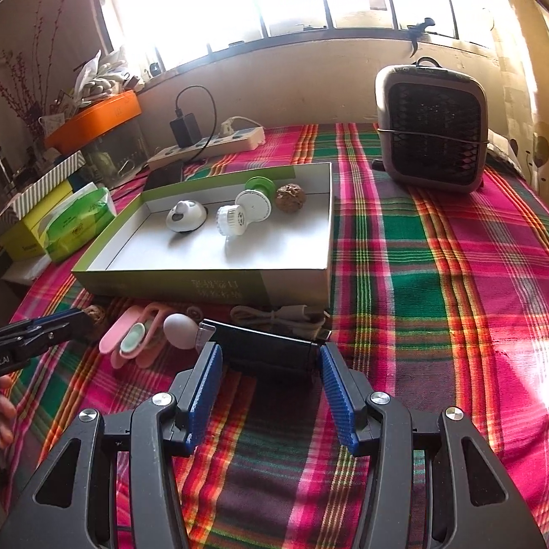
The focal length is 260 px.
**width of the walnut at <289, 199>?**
2.7 cm

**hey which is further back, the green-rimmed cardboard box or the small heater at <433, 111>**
the green-rimmed cardboard box

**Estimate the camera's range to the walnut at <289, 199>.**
22.3 cm

